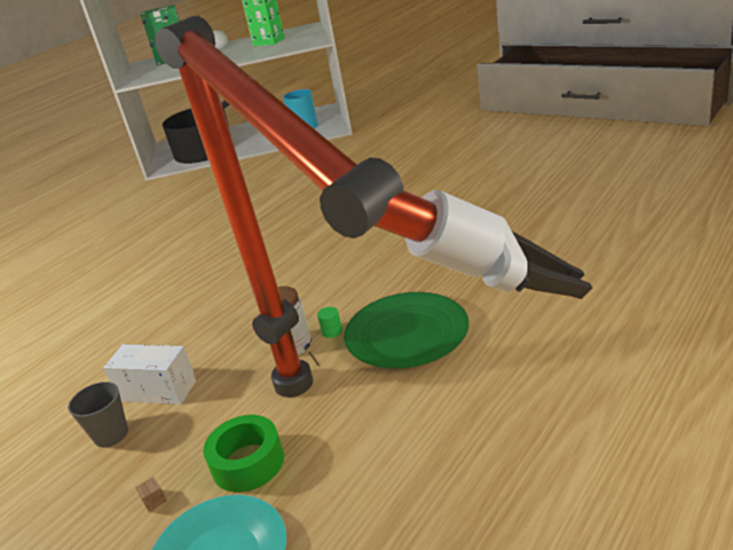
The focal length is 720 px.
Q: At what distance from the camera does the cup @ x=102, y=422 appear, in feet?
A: 3.8 ft
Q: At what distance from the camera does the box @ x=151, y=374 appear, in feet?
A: 4.1 ft
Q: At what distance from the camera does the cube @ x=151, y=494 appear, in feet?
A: 3.5 ft
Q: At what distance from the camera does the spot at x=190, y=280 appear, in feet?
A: 5.3 ft
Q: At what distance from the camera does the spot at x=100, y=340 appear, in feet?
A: 4.9 ft
